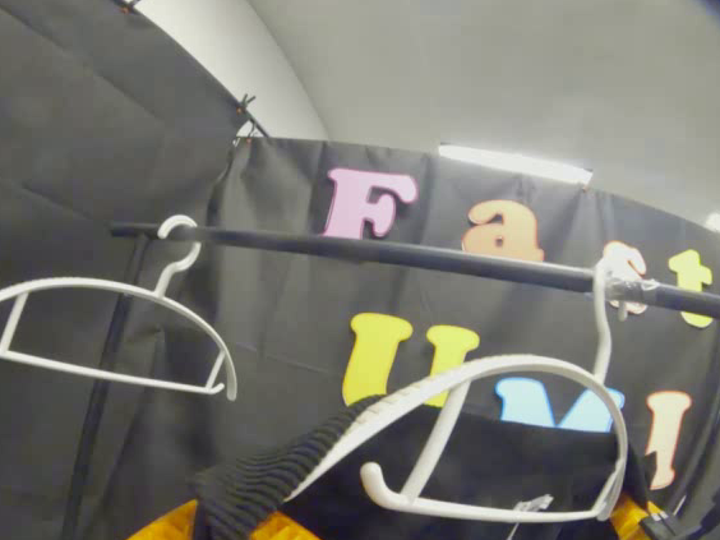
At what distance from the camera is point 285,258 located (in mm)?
1172

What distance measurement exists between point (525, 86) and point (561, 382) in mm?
2245

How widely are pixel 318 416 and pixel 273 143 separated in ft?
3.548

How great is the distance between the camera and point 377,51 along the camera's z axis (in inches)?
96.97

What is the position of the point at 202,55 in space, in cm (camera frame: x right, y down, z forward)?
(-65.0, -120.3, 162.1)

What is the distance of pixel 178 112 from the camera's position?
1.198 m

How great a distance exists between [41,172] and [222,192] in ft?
2.183

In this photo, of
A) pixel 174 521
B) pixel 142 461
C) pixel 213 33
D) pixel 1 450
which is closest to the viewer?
pixel 174 521

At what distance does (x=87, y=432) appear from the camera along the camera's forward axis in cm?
38.6

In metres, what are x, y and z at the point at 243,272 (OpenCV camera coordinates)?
(-0.339, 0.007, 1.153)

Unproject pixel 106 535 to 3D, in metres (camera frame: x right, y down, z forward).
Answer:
(-0.676, 0.925, 0.799)

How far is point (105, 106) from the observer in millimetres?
903

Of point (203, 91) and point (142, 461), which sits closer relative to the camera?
point (142, 461)

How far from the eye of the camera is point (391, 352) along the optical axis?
1012 mm

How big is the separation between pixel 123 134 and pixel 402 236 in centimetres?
89.6

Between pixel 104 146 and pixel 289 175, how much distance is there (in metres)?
0.631

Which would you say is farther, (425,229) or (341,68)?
(341,68)

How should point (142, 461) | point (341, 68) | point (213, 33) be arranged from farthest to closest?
point (341, 68) > point (213, 33) > point (142, 461)

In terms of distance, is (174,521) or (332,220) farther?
(332,220)

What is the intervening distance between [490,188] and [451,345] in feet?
1.984

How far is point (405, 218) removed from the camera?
1.265m

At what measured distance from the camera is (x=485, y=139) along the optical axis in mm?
3018

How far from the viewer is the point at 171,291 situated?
1128mm
